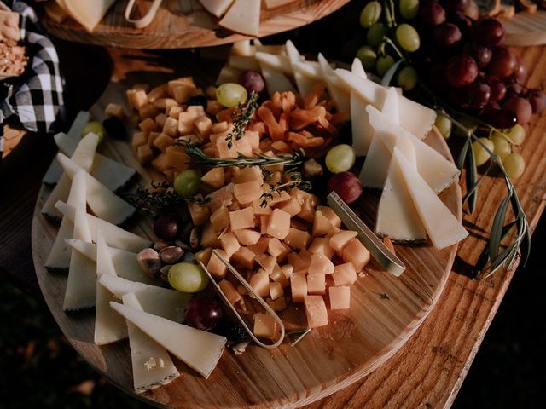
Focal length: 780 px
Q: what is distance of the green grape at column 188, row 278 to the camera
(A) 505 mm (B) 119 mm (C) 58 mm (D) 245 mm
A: A
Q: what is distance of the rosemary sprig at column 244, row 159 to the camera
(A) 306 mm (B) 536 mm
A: B
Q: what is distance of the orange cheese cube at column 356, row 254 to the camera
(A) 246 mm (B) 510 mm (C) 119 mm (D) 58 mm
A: B
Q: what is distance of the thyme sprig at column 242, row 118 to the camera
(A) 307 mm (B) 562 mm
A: B
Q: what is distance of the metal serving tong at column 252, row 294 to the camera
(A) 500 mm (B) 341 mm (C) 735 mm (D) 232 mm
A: A
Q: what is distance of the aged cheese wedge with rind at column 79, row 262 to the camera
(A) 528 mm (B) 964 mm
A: A
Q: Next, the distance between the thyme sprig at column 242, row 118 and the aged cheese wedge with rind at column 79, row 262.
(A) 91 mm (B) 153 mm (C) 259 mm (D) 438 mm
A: B
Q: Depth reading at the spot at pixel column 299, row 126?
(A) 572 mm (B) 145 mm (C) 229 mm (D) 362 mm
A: A
